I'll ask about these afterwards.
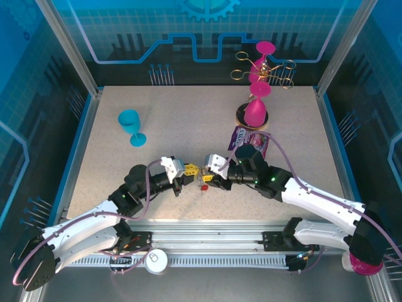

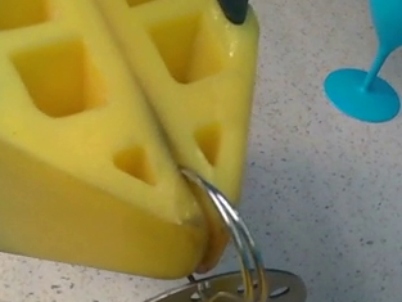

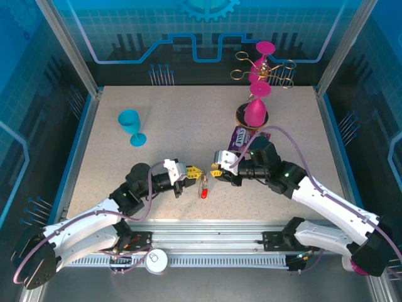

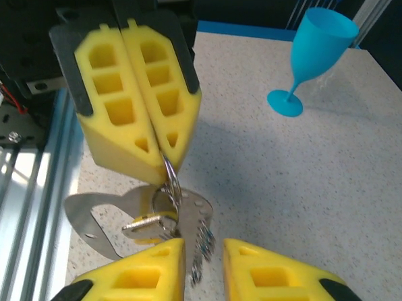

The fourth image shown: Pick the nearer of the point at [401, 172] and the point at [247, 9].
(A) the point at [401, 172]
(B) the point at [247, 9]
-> A
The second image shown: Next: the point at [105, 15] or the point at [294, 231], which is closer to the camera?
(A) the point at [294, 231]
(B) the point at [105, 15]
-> B
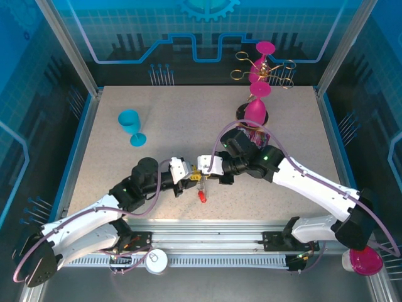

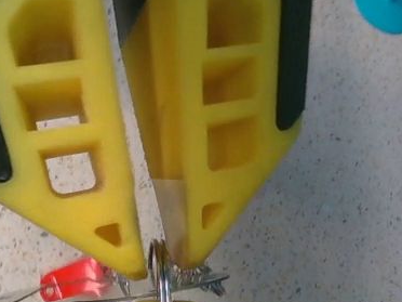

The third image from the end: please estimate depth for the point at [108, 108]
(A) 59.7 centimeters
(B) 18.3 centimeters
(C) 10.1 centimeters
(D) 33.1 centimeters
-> C
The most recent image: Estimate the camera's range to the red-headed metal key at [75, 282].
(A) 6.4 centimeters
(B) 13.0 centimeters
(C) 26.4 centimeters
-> C
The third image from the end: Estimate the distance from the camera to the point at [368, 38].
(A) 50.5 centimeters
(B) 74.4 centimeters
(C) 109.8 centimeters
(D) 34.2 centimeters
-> B
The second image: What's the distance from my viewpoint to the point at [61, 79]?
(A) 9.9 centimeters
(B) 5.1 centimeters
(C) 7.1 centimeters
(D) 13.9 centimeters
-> C
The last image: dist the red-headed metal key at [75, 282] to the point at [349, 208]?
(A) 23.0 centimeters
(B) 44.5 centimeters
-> A
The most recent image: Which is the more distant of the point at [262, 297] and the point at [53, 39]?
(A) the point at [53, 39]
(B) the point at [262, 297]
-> B
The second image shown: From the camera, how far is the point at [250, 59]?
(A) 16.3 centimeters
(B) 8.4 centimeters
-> B
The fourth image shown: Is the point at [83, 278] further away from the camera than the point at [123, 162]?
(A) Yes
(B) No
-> B
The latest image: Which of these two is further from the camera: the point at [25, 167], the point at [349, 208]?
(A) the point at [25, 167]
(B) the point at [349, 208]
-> B
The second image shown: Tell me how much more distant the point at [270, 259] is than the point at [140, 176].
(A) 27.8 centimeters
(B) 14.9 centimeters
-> A
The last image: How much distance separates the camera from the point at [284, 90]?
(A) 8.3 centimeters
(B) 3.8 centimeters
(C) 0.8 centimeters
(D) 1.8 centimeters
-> A
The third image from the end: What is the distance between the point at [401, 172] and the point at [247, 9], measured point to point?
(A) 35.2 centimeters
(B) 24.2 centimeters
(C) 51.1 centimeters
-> C
